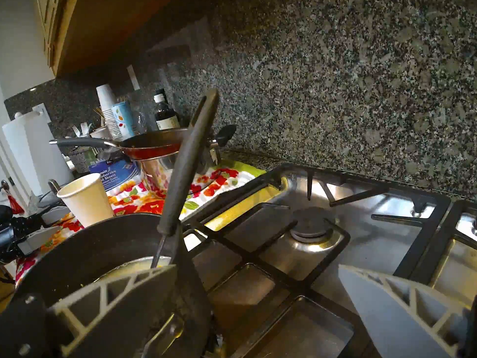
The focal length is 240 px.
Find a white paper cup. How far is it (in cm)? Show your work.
Pixel: (85, 197)
Opposite edges: (69, 208), (106, 193)
Apparent size = sqrt((106 - 69)^2 + (208 - 193)^2) = 40 px
Actual size: about 6.8 cm
Depth = focal length * actual size / apparent size = 240 * 6.8 / 40 = 40.8 cm
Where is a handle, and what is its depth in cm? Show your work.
Pixel: (188, 158)
Opposite edges: (161, 234), (213, 88)
Apparent size = sqrt((213 - 161)^2 + (234 - 88)^2) = 155 px
Actual size: about 12.3 cm
Depth = focal length * actual size / apparent size = 240 * 12.3 / 155 = 19.0 cm
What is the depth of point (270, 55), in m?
0.468
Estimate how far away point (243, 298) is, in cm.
24.5
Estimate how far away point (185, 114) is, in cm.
83.4
